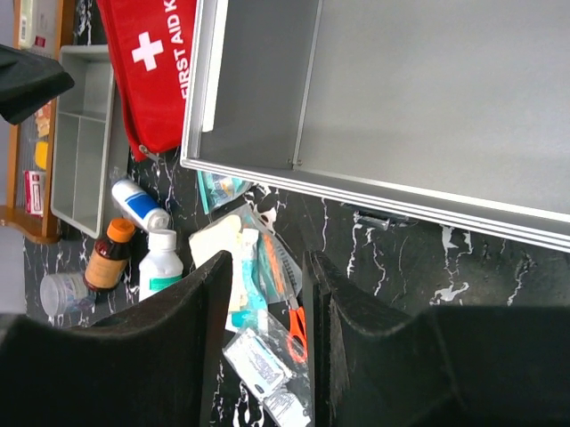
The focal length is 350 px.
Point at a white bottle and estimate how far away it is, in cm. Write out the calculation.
Position in the image: (161, 267)
Edges: (139, 265), (183, 265)
Apparent size = 183 - 139 = 44 px
Actual size ~ 4.5 cm
Distance = focal length * actual size / apparent size = 350 * 4.5 / 44 = 35.8 cm
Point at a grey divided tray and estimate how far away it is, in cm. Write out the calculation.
Position in the image: (92, 142)
Edges: (85, 232), (98, 45)
Apparent size = sqrt((98 - 85)**2 + (232 - 45)**2) = 187 px
Actual size ~ 23.6 cm
Distance = focal length * actual size / apparent size = 350 * 23.6 / 187 = 44.2 cm
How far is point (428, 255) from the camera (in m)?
0.245
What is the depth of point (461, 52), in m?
0.223
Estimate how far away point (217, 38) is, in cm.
20.1
